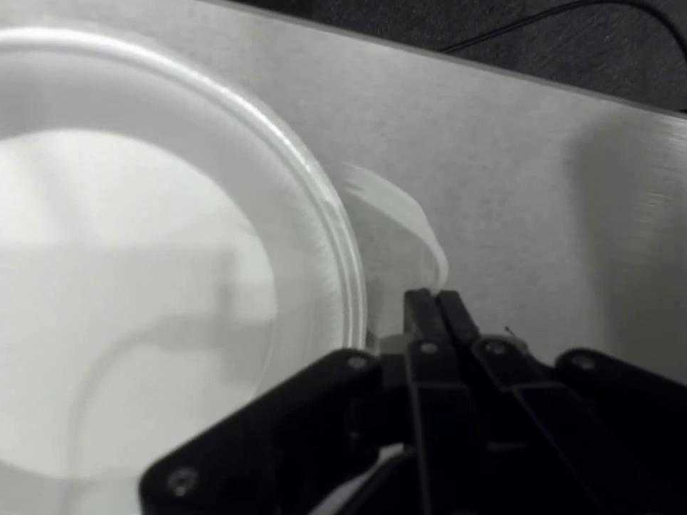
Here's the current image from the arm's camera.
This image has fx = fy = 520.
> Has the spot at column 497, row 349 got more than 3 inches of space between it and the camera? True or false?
True
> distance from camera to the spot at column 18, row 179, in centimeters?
Approx. 20.1 centimeters
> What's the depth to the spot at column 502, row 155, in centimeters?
Approx. 24.9 centimeters
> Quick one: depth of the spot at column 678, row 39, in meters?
Approx. 1.079 meters
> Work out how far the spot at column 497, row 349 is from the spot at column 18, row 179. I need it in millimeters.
Approx. 186 millimeters
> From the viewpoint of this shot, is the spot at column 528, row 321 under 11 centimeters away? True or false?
False
